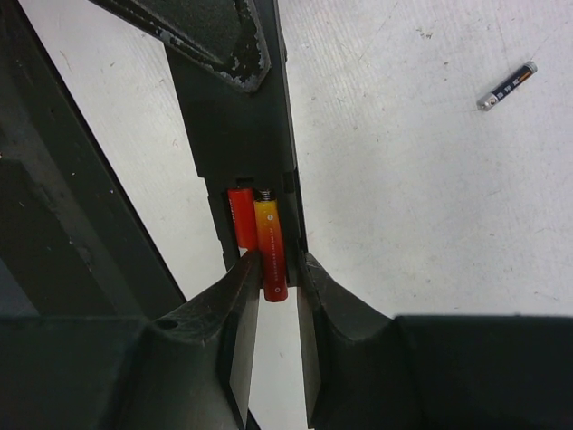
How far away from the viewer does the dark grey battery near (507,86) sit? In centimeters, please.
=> 25.6 centimeters
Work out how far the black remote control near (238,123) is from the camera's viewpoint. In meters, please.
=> 0.122 meters
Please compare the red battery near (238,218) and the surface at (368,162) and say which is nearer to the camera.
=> The red battery near (238,218)
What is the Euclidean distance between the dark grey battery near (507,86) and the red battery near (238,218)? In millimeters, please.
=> 233 millimeters
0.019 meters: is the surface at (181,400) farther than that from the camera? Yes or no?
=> Yes
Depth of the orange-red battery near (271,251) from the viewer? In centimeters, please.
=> 14.2 centimeters
